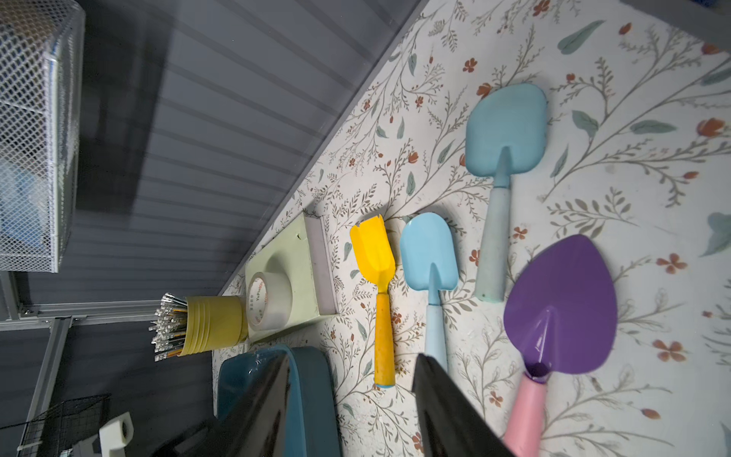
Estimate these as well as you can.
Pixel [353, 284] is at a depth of 16 inches.
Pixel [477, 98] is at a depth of 12 inches.
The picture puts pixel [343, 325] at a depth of 16 inches.
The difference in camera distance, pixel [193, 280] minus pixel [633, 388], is 26 inches.
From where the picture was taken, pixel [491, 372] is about 10 inches away.
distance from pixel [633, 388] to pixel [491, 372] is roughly 4 inches
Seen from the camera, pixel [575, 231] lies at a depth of 9 inches.
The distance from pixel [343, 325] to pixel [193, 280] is 26 inches.
